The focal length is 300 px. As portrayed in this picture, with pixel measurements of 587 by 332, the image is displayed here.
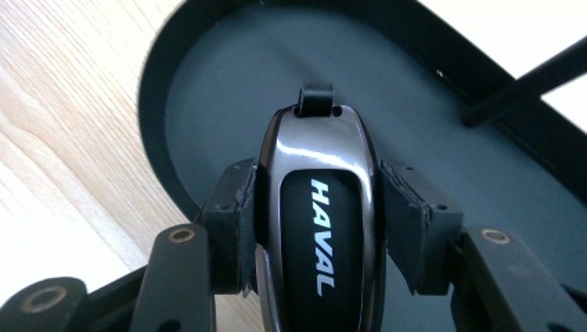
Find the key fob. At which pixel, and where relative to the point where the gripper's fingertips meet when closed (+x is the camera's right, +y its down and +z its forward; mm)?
(319,208), offset (-1, 6, -25)

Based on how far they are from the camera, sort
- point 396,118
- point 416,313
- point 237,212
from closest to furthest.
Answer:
1. point 237,212
2. point 416,313
3. point 396,118

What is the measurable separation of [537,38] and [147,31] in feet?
0.777

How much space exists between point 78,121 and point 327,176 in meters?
0.159

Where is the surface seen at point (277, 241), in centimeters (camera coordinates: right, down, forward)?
(-0.4, 2.2, 8.7)

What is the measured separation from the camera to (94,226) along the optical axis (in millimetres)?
159

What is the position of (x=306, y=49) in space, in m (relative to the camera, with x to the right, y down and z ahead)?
(0.008, -0.069, 0.178)

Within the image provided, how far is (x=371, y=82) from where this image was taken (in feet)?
0.569

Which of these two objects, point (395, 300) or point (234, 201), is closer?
point (234, 201)

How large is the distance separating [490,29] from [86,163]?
0.250 meters

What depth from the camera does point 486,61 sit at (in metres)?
0.148

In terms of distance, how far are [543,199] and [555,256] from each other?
2.9cm

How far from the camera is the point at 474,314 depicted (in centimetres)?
6.2

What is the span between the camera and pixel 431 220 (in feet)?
0.224

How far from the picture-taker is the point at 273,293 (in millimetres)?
87

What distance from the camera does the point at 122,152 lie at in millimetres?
167

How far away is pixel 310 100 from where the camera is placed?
0.097 meters

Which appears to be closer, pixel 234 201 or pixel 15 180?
pixel 234 201
